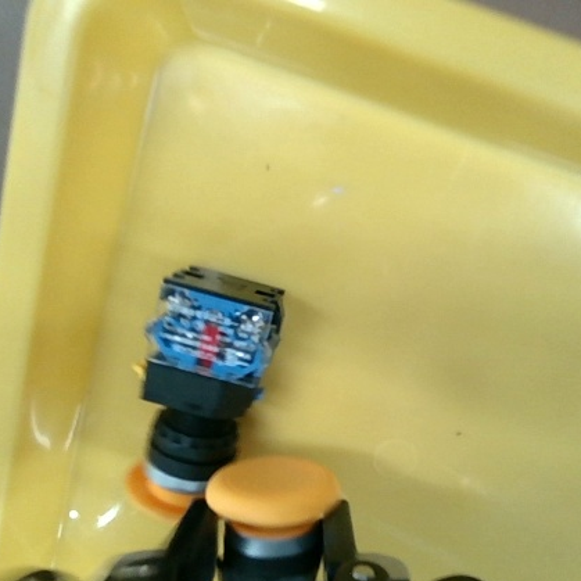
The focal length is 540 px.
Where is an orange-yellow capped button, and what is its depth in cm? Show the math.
Pixel: (272, 497)
Edge pixels: (208, 483), (337, 503)
Size in pixels = sqrt((337 - 208)^2 + (503 - 483)^2) = 131 px
Actual size ≈ 3.6 cm
Distance = focal length * actual size / size in pixels = 540 * 3.6 / 131 = 14.8 cm
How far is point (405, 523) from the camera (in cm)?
20.2
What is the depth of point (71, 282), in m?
0.167
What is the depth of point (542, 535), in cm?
20.0
